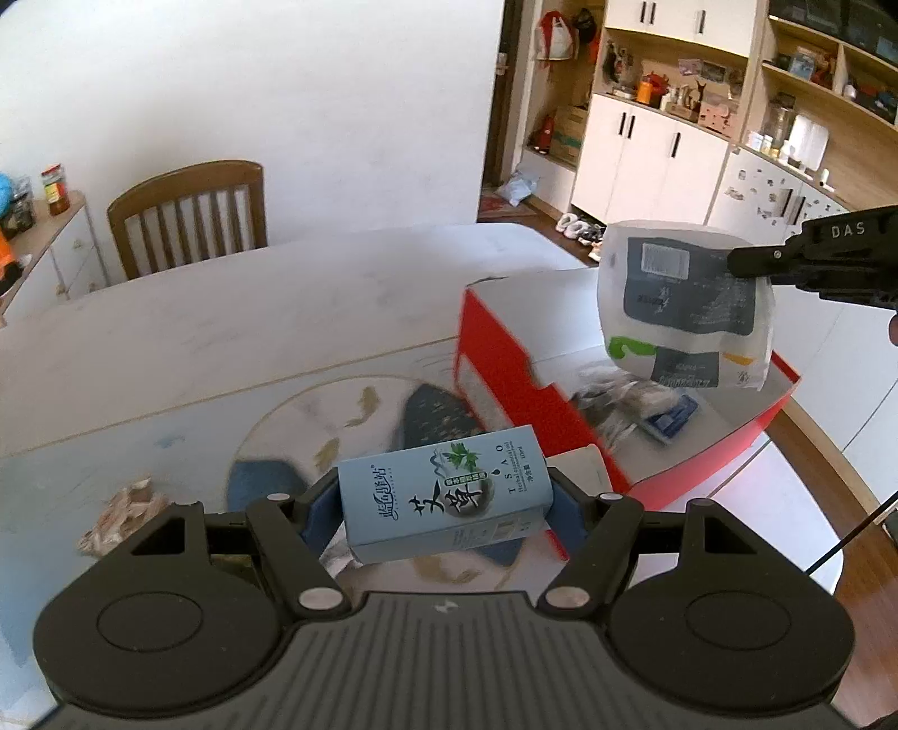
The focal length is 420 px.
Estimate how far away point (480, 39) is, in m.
0.997
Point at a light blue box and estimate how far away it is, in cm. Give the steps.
Pixel: (478, 490)
Endpoints: (344, 516), (548, 477)
Apparent size = √((548 − 344)² + (516 − 477)²) = 208 px
True size ≈ 6.2 cm
Depth = focal length × true size / apparent size = 420 × 6.2 / 208 = 12.5 cm
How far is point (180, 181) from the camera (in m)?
0.844
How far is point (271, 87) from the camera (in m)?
0.860
